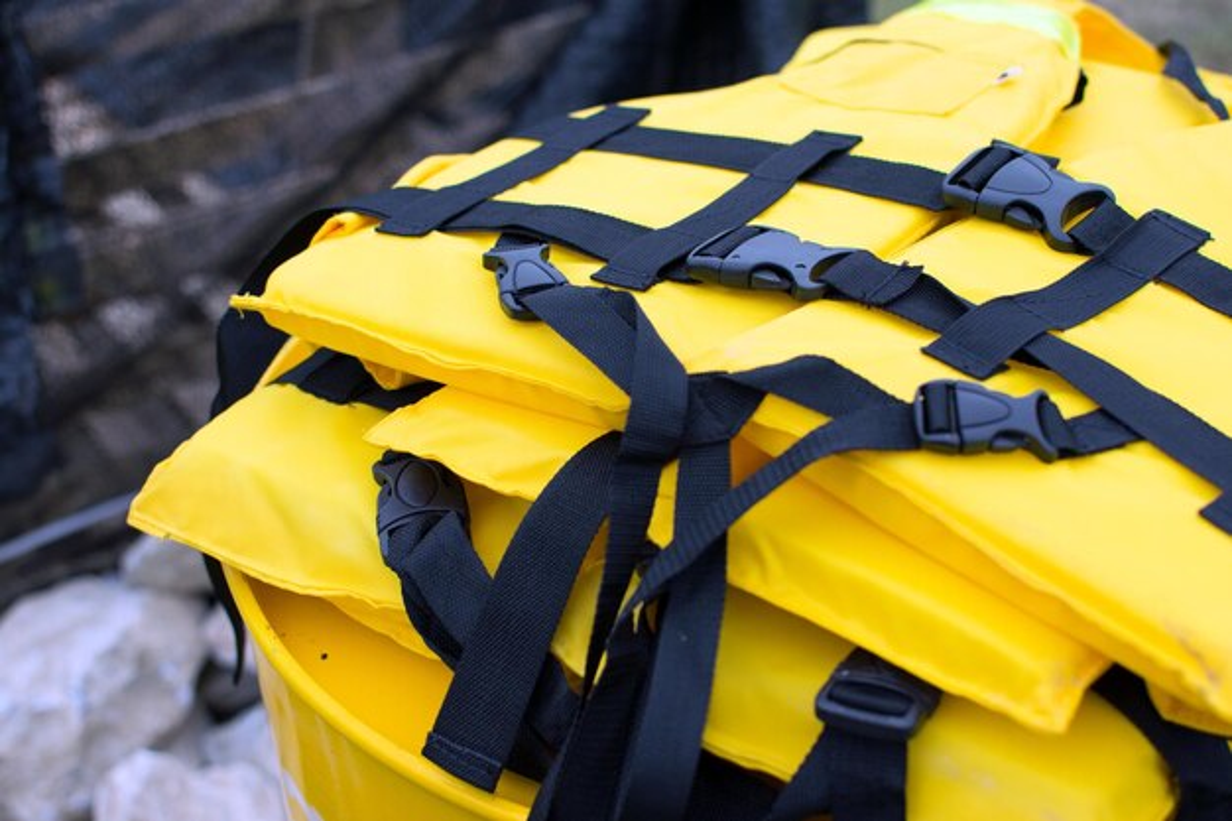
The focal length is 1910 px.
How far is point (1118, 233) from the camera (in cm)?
84.5
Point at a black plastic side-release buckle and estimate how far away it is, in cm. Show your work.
Location: (764, 262)
Edge pixels: (689, 256), (853, 252)
Size in the image = √((853 - 689)² + (256 - 252)²) = 164 px
Physical size ≈ 7.0 cm
Distance from the camera = focal length · physical size / size in the image = 1910 · 7.0 / 164 = 81.5 cm
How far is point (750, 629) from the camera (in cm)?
75.2
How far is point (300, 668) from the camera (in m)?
0.823
